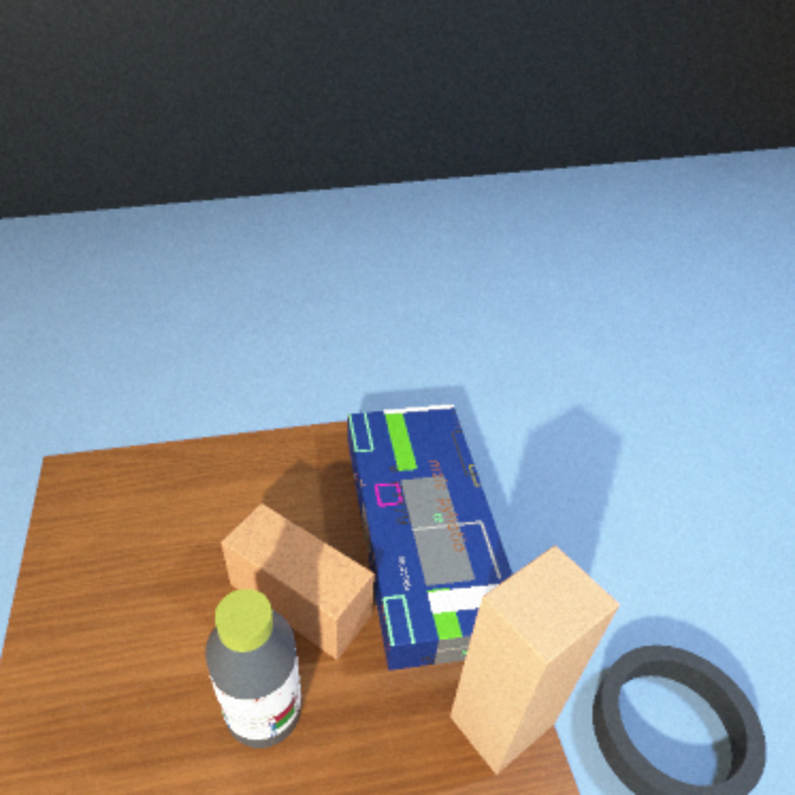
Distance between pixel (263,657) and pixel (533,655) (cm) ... 14.4
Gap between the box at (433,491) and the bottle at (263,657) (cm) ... 6.1
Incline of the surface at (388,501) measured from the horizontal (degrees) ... 0
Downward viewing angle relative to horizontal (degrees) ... 43
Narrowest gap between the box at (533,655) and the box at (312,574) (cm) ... 8.3
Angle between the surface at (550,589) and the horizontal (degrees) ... 0
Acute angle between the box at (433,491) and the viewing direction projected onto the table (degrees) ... 13
